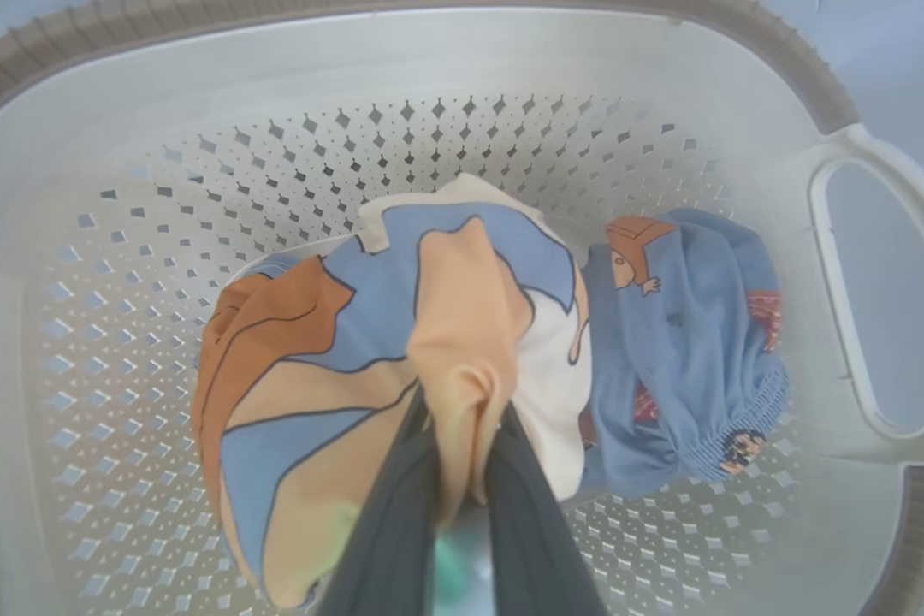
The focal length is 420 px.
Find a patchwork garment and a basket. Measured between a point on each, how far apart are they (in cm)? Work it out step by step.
Patchwork garment: pixel (689, 373), depth ≈ 14.9 cm
Basket: pixel (168, 135), depth ≈ 13.9 cm
Gap in the image plane ≈ 19.9 cm
Depth gap = 14.9 - 13.9 = 1.0 cm
Straight-line distance = sqrt(gap in the image plane^2 + depth gap^2) = sqrt(19.9^2 + 1.0^2) = 19.9 cm
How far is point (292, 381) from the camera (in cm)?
11.1
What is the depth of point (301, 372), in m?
0.110
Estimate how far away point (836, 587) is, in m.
0.143
